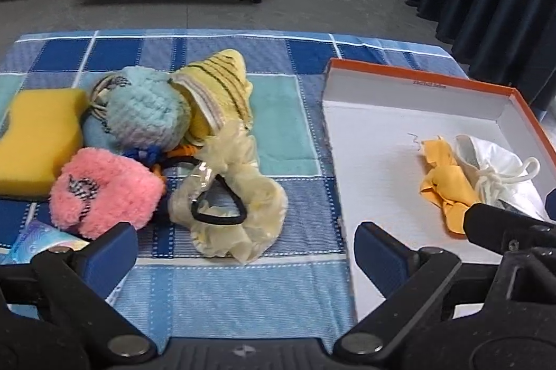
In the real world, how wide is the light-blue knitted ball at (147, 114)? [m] ~0.06 m
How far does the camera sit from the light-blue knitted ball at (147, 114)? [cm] ~26 cm
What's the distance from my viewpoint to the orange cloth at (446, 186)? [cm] ~28 cm
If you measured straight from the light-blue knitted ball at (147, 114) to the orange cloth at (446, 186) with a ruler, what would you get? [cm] ~23 cm
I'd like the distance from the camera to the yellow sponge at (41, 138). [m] ~0.26 m
